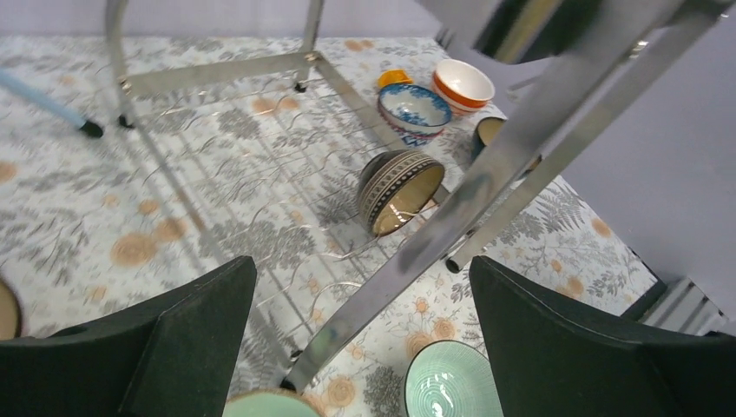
Which way is the pale green bowl at (448, 386), left or right of the gripper jaws?
(1) left
(2) right
2
How far in the gripper's pointing direction does the pale green bowl at (448, 386) lie beyond the fingertips?
(1) 5.0cm
(2) 2.8cm
(3) 9.0cm
2
